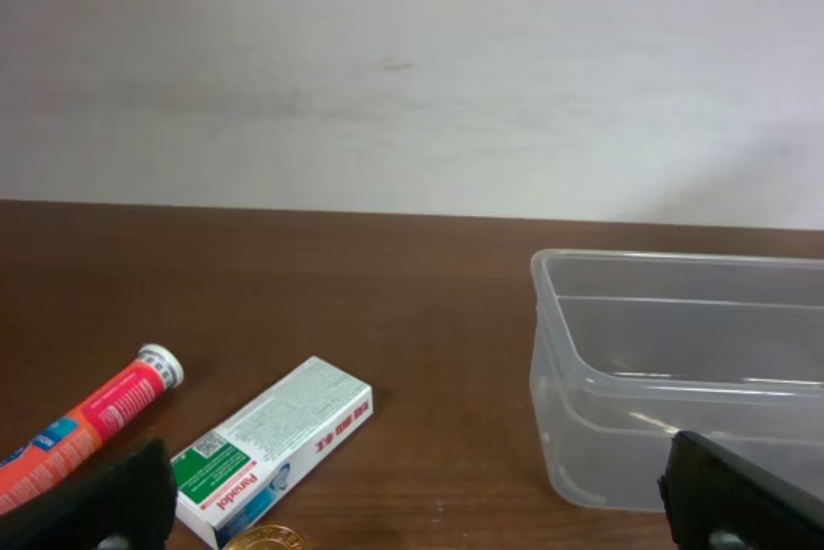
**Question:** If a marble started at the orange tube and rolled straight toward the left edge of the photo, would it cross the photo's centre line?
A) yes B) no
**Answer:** B

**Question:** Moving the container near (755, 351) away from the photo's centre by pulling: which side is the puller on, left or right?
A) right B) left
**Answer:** A

